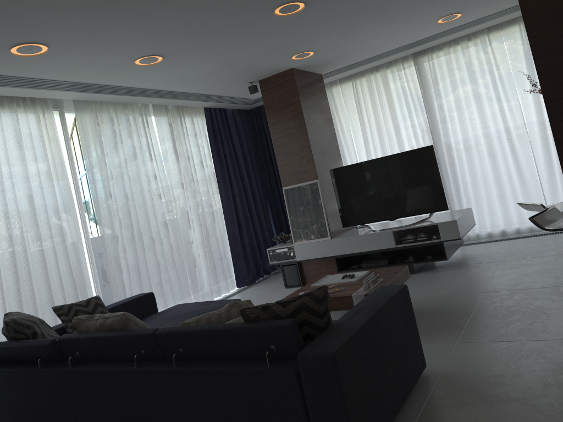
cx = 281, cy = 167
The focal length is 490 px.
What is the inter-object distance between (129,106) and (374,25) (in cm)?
294

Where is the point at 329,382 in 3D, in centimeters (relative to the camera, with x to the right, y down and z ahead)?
(19, 83, 188)

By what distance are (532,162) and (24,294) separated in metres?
5.61

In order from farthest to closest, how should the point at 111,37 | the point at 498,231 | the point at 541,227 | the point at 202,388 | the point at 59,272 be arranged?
the point at 498,231 → the point at 59,272 → the point at 111,37 → the point at 541,227 → the point at 202,388

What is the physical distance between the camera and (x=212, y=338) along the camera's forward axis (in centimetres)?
226

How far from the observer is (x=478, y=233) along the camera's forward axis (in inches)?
245

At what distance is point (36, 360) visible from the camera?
303 centimetres

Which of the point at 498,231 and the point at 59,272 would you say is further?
the point at 498,231

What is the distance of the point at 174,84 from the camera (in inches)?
208

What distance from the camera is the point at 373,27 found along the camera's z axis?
4.85m

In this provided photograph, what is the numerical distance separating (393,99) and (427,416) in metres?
4.98

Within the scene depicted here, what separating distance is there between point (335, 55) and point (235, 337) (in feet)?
13.3

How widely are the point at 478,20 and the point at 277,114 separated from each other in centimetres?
249

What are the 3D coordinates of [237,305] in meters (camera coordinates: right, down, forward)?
(-0.23, 0.72, 2.52)

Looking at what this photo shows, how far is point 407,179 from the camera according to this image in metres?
5.26

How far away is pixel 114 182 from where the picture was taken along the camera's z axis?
17.5 ft

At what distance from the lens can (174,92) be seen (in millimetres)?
5571

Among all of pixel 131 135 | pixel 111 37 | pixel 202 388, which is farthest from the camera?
pixel 131 135

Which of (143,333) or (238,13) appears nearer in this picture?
(143,333)

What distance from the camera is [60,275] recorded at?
4558 millimetres

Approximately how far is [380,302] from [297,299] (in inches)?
19.0

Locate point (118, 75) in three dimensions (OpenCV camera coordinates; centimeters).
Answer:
(-152, -86, 453)
